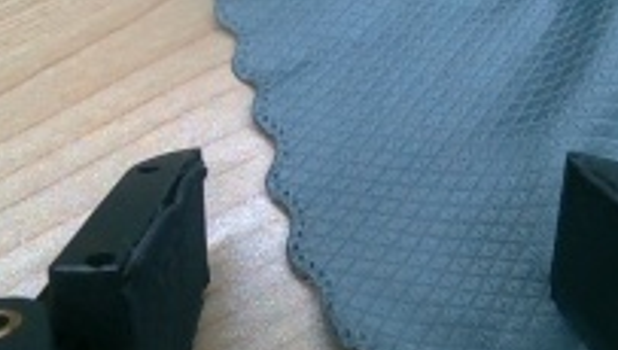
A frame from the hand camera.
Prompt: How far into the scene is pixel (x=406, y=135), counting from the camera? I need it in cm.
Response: The camera is 12.2 cm from pixel (x=406, y=135).

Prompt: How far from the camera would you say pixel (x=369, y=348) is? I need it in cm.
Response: Looks like 10.1 cm.

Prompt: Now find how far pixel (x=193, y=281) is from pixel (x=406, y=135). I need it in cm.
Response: I'd say 5.2 cm.

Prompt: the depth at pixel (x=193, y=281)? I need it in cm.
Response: It's 8.9 cm away.

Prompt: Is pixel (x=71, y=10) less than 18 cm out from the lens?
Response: yes

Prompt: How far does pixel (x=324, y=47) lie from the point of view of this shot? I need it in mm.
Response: 133 mm.

